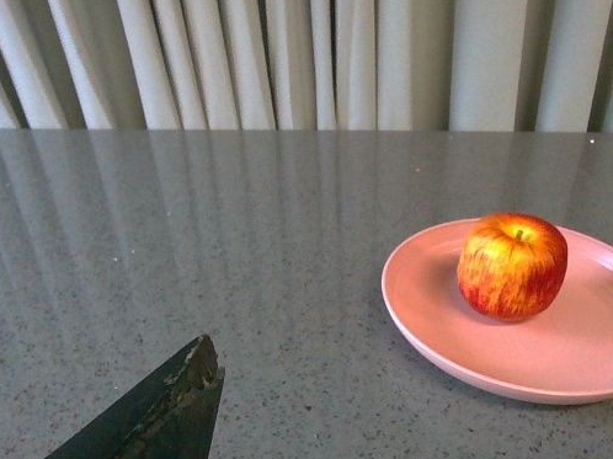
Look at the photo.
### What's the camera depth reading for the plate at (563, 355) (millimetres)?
312 mm

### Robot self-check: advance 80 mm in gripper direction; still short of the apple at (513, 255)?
yes

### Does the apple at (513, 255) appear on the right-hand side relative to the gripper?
yes

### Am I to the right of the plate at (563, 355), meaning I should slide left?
no

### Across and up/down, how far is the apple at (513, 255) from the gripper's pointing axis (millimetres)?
right: 80 mm, down: 91 mm

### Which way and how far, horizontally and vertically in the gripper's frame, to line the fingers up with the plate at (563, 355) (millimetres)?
right: 114 mm, down: 151 mm

